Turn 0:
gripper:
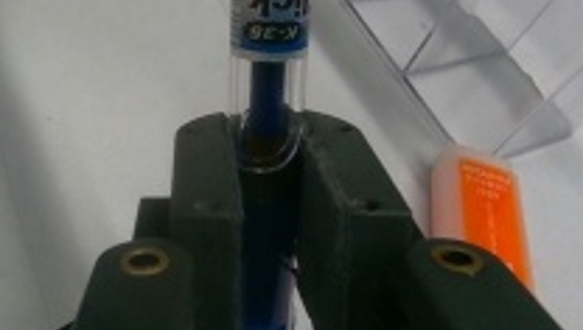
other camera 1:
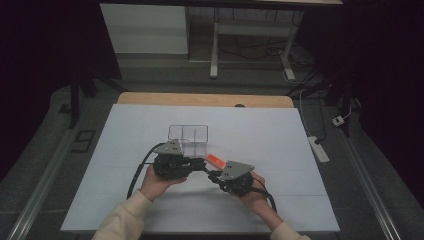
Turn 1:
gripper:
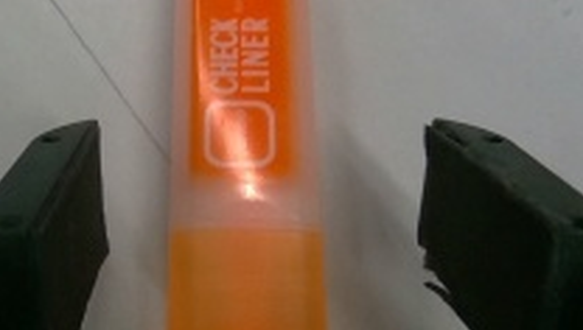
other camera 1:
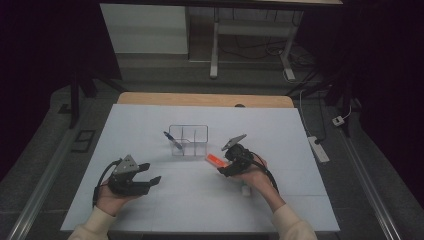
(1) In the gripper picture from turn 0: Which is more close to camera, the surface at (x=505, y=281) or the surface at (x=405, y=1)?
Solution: The surface at (x=505, y=281)
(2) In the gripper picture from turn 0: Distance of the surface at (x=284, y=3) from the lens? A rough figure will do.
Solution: About 8 cm
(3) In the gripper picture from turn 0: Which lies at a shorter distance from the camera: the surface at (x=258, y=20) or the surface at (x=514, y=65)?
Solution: The surface at (x=258, y=20)
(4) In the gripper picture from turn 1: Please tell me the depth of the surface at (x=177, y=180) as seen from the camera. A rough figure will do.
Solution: About 10 cm
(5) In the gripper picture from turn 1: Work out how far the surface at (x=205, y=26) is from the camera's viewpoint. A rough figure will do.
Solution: About 11 cm
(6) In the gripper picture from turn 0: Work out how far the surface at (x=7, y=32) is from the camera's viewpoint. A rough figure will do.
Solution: About 19 cm
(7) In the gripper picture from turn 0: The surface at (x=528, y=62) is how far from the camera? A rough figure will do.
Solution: About 19 cm
